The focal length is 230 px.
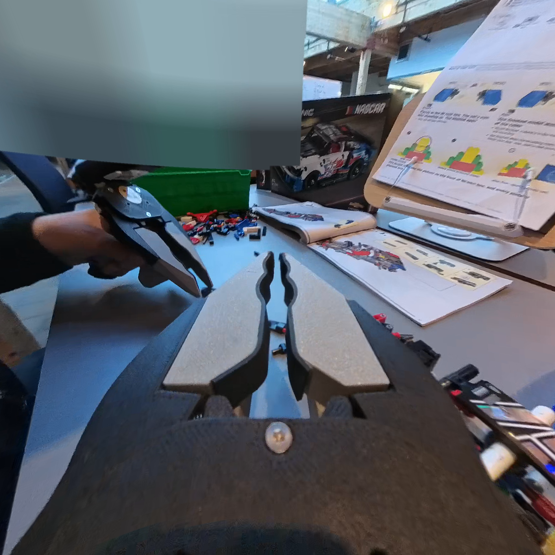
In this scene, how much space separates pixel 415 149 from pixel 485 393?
1.589 ft

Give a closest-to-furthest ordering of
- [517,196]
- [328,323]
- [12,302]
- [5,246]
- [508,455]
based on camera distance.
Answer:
[328,323] < [508,455] < [5,246] < [517,196] < [12,302]

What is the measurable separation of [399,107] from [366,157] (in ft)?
0.368

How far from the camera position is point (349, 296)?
1.025 feet

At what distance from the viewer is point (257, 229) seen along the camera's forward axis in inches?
20.04

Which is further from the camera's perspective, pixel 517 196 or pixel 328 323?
pixel 517 196

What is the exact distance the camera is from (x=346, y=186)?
631mm

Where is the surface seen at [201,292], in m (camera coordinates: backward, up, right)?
(-0.291, -0.019, -0.096)

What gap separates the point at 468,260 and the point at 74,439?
0.559 m

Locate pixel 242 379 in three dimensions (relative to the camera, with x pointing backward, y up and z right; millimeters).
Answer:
(-68, -30, -10)

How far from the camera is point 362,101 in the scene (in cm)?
52.9

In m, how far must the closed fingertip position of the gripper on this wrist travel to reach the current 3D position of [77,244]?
0.258

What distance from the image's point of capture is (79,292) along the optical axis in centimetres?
31.1

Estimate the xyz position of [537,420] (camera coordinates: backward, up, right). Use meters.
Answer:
(-0.112, -0.068, 0.125)

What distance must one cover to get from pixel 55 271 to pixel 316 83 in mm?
3770

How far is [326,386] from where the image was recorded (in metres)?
0.066

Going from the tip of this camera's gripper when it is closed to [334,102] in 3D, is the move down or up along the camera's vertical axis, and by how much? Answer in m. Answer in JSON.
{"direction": "up", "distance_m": 0.419}

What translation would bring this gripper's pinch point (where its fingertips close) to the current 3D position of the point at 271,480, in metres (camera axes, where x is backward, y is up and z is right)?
(0.109, -0.052, -0.001)

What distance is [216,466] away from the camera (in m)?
0.045

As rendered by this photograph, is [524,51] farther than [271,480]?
Yes

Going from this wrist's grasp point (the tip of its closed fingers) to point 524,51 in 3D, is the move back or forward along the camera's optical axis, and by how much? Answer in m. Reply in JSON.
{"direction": "forward", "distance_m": 0.225}

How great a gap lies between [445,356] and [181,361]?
10.16 inches

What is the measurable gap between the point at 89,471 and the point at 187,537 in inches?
1.03

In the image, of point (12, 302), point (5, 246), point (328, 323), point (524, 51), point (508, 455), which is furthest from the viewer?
point (12, 302)

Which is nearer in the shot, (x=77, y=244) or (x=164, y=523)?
(x=164, y=523)

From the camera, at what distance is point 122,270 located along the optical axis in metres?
0.304

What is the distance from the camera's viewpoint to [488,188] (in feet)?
1.216
